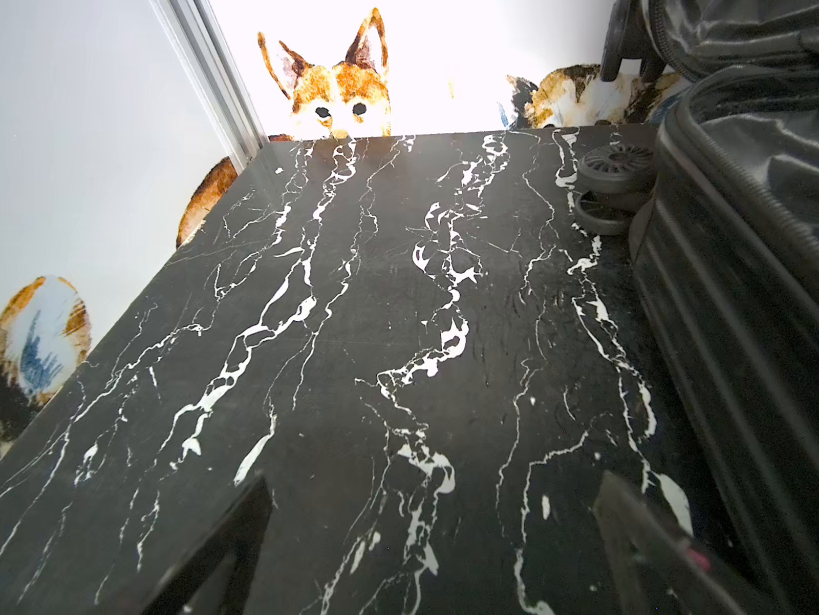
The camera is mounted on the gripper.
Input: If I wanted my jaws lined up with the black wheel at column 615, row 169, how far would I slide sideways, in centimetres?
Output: 11.8 cm to the right
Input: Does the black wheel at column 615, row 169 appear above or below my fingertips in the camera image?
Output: above
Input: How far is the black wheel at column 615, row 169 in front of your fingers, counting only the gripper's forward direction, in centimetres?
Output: roughly 17.6 cm
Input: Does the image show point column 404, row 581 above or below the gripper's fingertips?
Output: below
